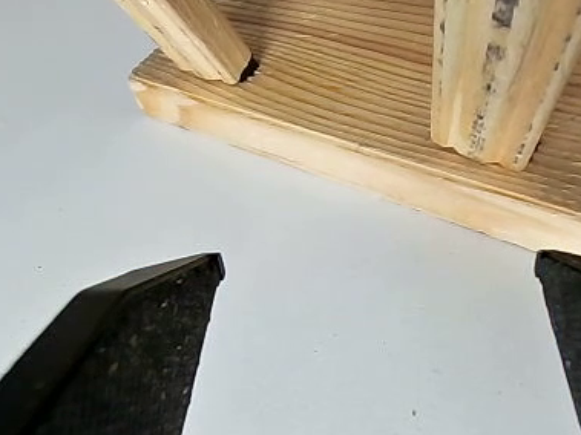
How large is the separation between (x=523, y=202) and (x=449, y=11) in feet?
0.223

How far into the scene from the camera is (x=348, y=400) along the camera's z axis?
15.7 centimetres

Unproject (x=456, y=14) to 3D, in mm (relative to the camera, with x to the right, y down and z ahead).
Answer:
(46, -56, 125)

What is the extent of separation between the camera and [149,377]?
0.245 ft

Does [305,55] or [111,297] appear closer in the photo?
[111,297]

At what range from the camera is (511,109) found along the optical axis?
13.7 cm

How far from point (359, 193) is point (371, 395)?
8.8cm

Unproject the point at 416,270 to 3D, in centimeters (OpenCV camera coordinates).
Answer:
(5.0, 2.1, 17.8)

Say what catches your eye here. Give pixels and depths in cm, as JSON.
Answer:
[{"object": "board", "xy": [367, 68], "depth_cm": 21.8}]

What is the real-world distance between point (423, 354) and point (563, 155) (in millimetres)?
87

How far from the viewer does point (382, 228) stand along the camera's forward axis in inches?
7.60

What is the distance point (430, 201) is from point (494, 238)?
0.029 m

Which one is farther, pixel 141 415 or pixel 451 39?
pixel 451 39

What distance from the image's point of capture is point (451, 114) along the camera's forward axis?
0.156 metres

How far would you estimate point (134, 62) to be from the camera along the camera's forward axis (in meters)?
0.316

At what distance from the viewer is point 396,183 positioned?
0.189 m

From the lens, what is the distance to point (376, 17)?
0.237 m
